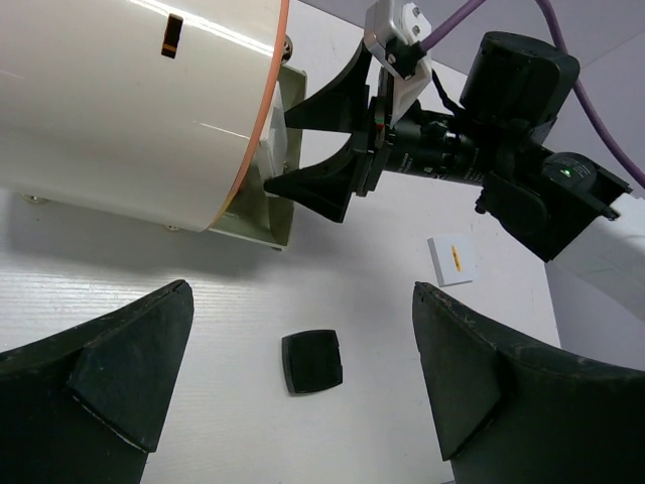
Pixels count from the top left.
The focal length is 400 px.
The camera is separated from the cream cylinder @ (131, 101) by 217mm.
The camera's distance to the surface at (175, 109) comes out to 225mm.
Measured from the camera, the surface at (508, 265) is 690mm away.
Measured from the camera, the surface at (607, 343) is 682mm away.
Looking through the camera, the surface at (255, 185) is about 462mm away.
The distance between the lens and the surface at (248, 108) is 235mm.
